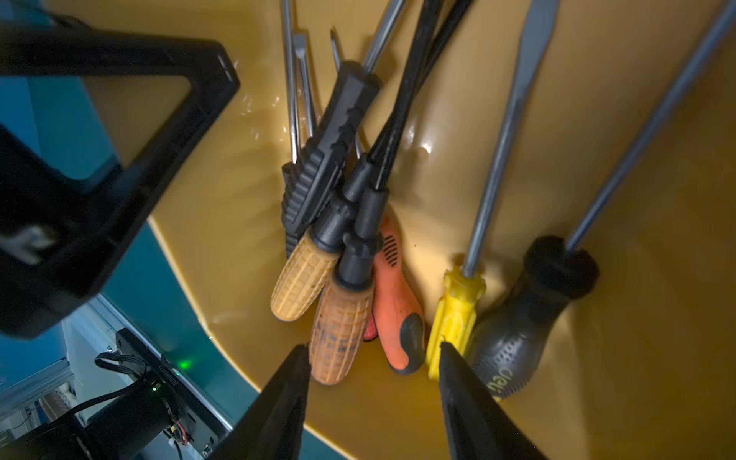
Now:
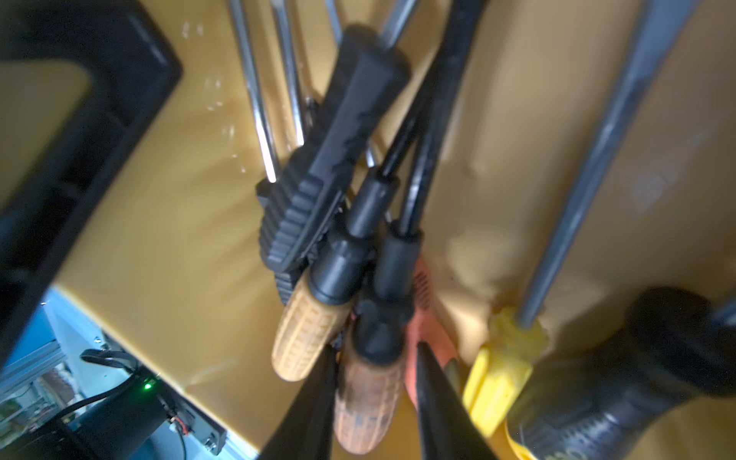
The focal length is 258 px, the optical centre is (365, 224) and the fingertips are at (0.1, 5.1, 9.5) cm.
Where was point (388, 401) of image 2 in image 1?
[357, 325]
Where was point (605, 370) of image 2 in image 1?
[516, 299]
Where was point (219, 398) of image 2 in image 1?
[233, 340]
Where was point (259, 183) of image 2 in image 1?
[284, 165]
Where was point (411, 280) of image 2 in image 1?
[380, 226]
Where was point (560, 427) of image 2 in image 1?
[493, 354]
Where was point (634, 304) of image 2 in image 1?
[527, 251]
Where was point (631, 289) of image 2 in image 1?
[527, 242]
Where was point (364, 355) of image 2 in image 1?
[342, 283]
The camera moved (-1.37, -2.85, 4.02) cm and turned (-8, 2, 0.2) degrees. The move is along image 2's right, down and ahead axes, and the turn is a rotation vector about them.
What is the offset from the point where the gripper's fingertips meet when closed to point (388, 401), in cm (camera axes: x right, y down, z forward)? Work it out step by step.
Match in image 1: (357, 325)
Lens distortion: small
With the camera's turn undone = (357, 325) rotated by (8, -2, -0.2) degrees = (349, 286)
Shift in y = 286 - 401 = -115 px
Pixels from centre = 286 - 224 = 62 px
Depth = (focal length * move down - pixels from centre * move ahead) / shift = (258 * (-2.85) - 62 * 4.02) / (-115) = (-735.3 - 249.24) / (-115) = -984.54 / (-115) = 8.6 cm
Right of the camera ≈ 0.8 cm
Down from the camera ≈ 5.5 cm
From the fingertips = (right, down, depth) - fingertips = (0.8, 5.5, 8.6) - (0.1, 5.1, 9.5) = (0.7, 0.4, -0.9) cm
Is that point where the fingertips would close? yes
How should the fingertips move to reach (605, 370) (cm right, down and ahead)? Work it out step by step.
Match in image 1: (516, 299)
Lens distortion: small
With the camera's turn undone = (516, 299) rotated by (8, -2, -0.2) degrees = (500, 260)
Shift in y = 260 - 370 = -110 px
Pixels from centre = 260 - 224 = 36 px
Depth = (focal length * move down - pixels from centre * move ahead) / shift = (258 * (-2.85) - 36 * 4.02) / (-110) = (-735.3 - 144.72) / (-110) = -880.02 / (-110) = 8.0 cm
Right of the camera ≈ 7.5 cm
Down from the camera ≈ 4.2 cm
From the fingertips = (right, down, depth) - fingertips = (7.5, 4.2, 8.0) - (0.1, 5.1, 9.5) = (7.4, -0.9, -1.5) cm
Is that point where the fingertips would close? no
